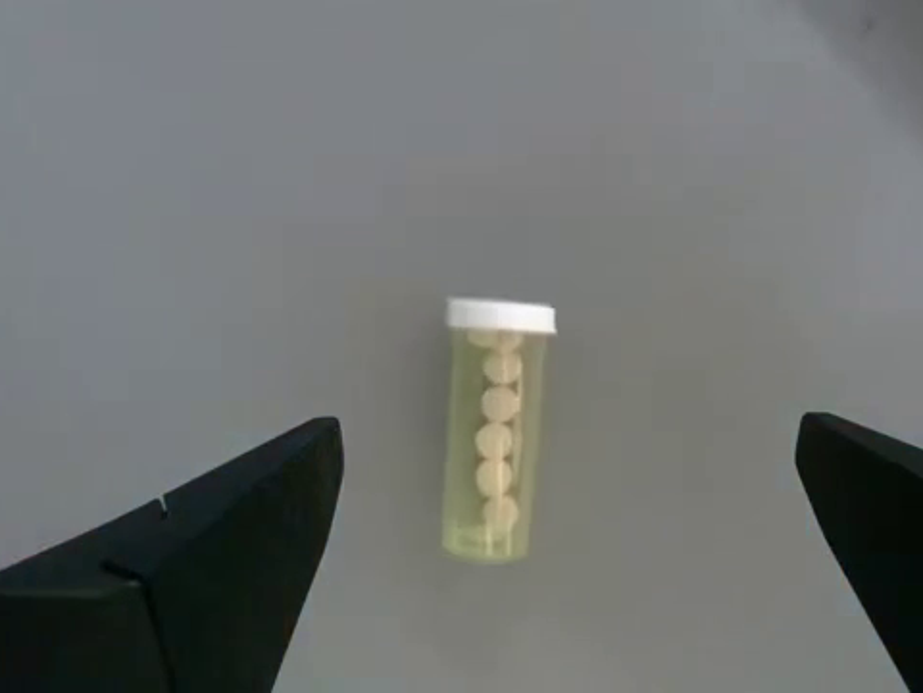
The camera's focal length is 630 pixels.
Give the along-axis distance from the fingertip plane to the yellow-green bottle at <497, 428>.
49 millimeters forward.
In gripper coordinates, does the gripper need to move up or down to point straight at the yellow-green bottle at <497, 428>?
Go down.
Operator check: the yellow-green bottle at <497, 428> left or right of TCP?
It's left for the yellow-green bottle at <497, 428>.
